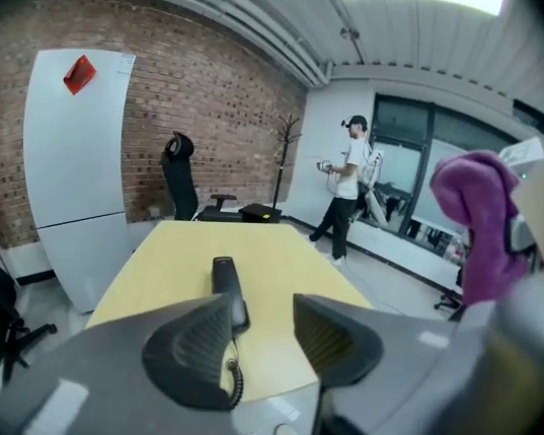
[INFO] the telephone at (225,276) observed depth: 26.5 cm.
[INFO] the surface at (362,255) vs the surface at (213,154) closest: The surface at (213,154).
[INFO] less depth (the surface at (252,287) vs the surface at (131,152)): The surface at (252,287).
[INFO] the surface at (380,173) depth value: 212.0 cm.
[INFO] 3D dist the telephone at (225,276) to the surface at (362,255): 253.1 cm.
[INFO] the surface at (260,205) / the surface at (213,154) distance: 80.5 cm.
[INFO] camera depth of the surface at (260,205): 186.9 cm.
